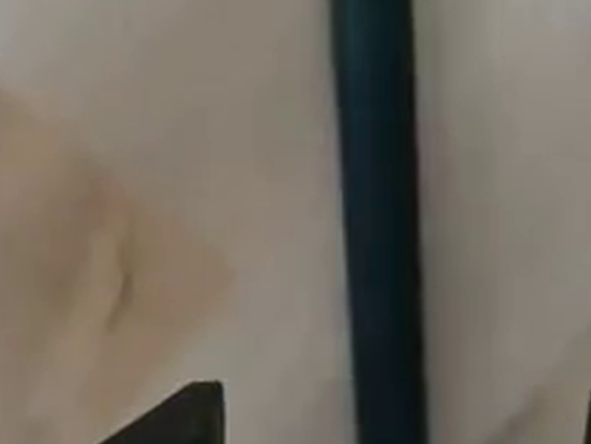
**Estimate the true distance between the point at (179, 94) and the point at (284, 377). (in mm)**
40 millimetres

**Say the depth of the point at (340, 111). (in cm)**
11.3 centimetres

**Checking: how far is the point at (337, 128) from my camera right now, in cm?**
11.6 centimetres

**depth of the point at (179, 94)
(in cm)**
11.2 centimetres

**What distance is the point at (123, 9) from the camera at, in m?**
0.109 metres

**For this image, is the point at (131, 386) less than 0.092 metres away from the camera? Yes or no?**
No

